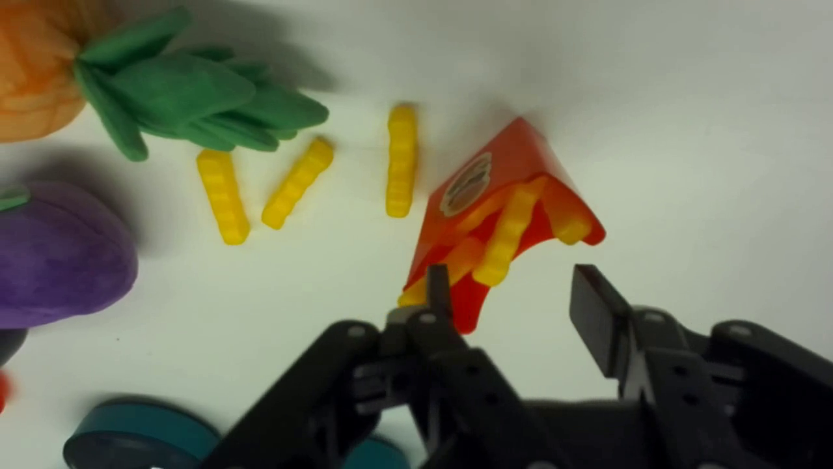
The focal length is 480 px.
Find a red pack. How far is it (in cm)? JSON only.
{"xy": [520, 153], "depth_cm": 18.5}
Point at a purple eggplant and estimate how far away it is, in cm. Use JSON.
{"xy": [61, 254], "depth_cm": 21.0}
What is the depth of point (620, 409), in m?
0.10
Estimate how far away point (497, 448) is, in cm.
7.4
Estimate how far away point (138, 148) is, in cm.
16.4
